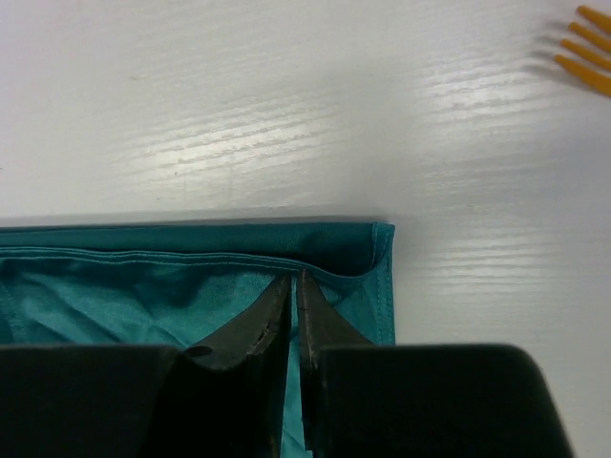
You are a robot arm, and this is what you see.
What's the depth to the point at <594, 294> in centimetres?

Approx. 16.1 cm.

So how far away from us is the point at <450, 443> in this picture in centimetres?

Approx. 2.9 cm.

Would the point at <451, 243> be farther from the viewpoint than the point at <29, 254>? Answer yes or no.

No.

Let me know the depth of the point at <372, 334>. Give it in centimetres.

Approx. 17.8 cm.

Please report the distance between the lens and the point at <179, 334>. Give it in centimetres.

Approx. 20.2 cm.

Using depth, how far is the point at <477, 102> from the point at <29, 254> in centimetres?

Approx. 23.1 cm.

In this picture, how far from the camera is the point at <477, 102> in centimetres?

Approx. 15.0 cm.

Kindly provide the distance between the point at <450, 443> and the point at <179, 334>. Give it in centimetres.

Approx. 19.4 cm.

